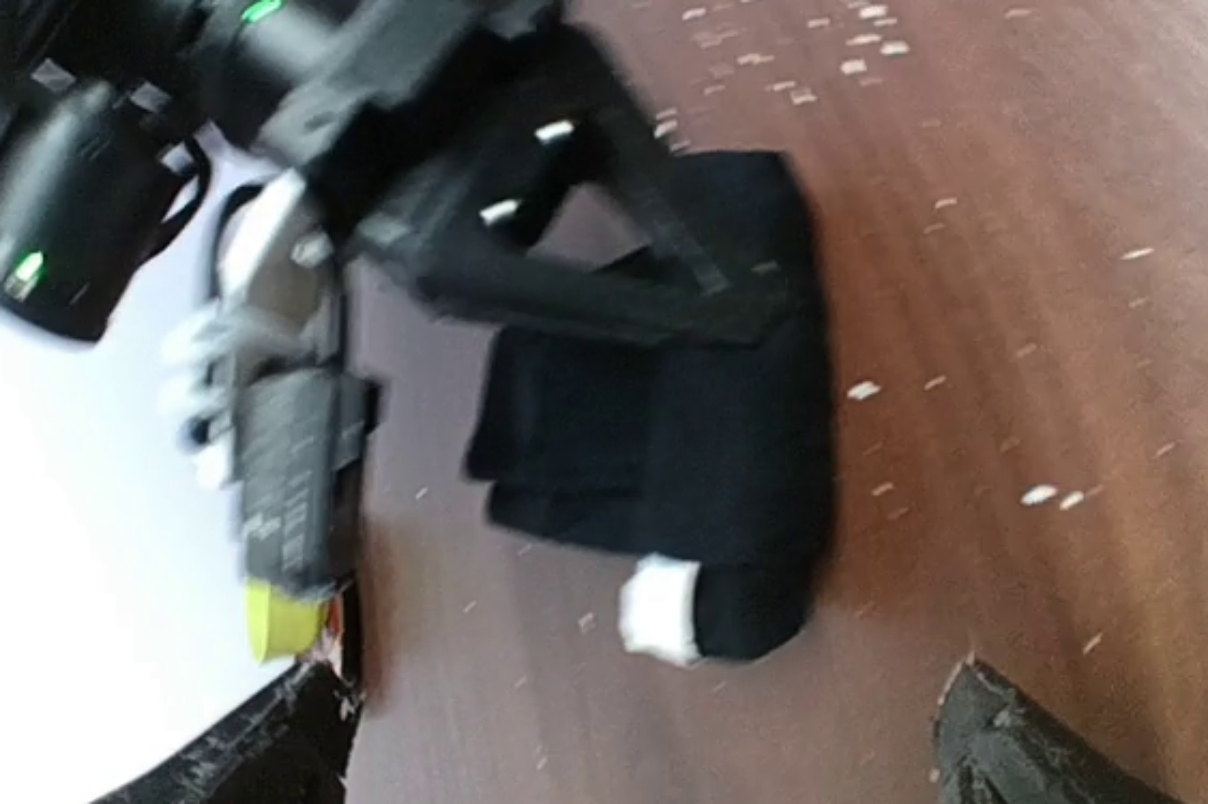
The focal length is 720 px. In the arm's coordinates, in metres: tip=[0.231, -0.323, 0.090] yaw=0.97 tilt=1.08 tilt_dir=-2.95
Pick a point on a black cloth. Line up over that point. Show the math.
Black cloth: pixel (683, 453)
Going straight down, the gripper lands at: (933, 640)
Error right in the image ≈ -0.044 m
Error up in the image ≈ 0.044 m
Image right, in the arm's axes = (cos(yaw), sin(yaw)) = (cos(0.97), sin(0.97)) = (0.565, 0.825)
Image up, in the arm's axes = (-sin(yaw), cos(yaw)) = (-0.825, 0.565)
Move = error right × image right + error up × image up = -0.044 × (0.565, 0.825) + 0.044 × (-0.825, 0.565) = (-0.061, -0.011) m
New position = tip + move = (0.231, -0.323) + (-0.061, -0.011) = (0.170, -0.334) m
Length of the move = √((-0.061)² + (-0.011)²) = 0.062 m
Already lined up (within 0.02 m)? 0.062 ≥ 0.02, so no
